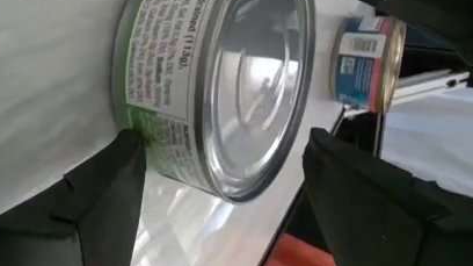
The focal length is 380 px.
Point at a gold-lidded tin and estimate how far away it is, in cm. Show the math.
Location: (369, 44)
Opposite edges: (333, 54), (399, 68)
Span in pixels = √((399 - 333)² + (68 - 54)²) = 67 px
Physical span ≈ 5.1 cm
Depth = focal length · physical span / span in pixels = 380 · 5.1 / 67 = 28.9 cm
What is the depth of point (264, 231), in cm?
24.2
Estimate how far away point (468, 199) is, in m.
0.065
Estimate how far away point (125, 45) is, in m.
0.106
